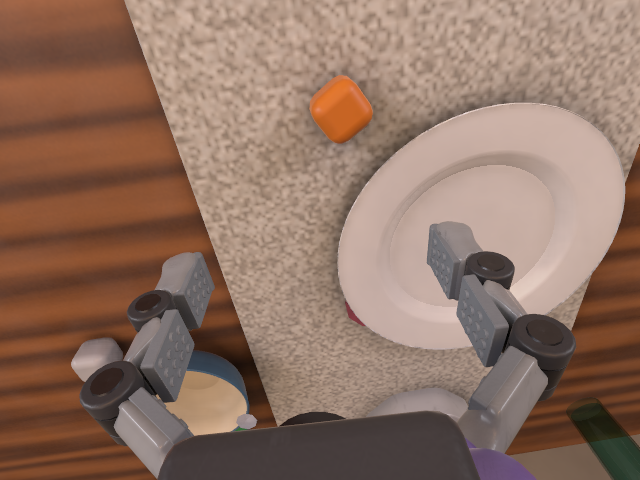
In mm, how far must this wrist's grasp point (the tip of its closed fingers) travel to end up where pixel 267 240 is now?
190

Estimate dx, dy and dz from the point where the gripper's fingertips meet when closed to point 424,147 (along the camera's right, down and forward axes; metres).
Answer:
(0.080, -0.076, 0.133)

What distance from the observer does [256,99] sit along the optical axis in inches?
9.89

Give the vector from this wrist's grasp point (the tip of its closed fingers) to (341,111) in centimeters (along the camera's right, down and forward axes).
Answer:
(1.5, -8.9, 9.6)

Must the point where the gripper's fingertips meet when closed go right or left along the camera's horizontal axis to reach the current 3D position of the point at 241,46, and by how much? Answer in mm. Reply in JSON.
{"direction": "left", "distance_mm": 52}

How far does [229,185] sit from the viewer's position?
0.284 m

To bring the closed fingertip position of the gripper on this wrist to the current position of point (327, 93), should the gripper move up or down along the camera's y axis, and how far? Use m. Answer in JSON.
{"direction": "up", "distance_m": 0.100}

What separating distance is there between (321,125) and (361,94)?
0.106 feet

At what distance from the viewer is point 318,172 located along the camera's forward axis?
0.934 feet

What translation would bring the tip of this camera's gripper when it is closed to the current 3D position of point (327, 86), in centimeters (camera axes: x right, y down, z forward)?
(0.6, -10.8, 10.2)

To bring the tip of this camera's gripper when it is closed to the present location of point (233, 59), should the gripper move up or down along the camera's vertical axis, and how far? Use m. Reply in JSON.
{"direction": "up", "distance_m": 0.128}

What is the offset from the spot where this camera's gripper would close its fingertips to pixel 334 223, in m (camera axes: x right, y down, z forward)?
(0.014, -0.020, 0.181)

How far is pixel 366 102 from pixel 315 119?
35 millimetres

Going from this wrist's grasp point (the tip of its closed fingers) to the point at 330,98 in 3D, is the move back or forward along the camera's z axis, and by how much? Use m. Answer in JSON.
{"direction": "forward", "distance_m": 0.093}

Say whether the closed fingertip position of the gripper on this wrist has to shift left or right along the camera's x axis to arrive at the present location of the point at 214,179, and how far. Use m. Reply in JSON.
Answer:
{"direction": "left", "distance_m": 0.084}

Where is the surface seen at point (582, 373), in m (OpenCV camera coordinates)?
(0.364, 0.185, 0.482)

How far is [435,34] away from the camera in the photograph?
0.239 meters

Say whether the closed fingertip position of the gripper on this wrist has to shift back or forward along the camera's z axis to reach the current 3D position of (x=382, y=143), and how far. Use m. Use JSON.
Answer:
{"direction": "forward", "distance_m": 0.146}

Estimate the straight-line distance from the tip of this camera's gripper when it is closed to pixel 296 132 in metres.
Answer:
0.163

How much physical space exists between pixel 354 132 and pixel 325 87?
0.036 meters
